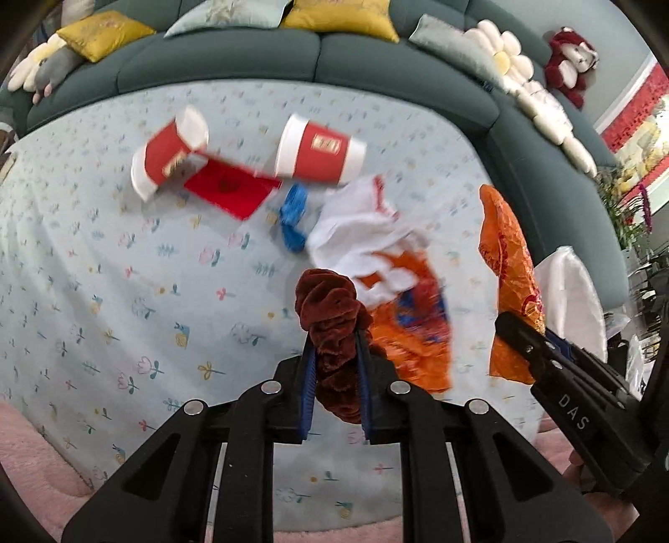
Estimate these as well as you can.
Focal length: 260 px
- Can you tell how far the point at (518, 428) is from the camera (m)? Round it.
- 0.20 m or so.
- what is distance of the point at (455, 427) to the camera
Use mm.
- That's 62 mm.
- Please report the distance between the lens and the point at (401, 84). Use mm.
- The point at (401, 84) sits about 639 mm away.
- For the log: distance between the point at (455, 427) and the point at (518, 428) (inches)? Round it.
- Close to 10 in.
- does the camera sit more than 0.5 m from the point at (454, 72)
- Yes.
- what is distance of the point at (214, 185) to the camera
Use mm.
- Approximately 233 mm.
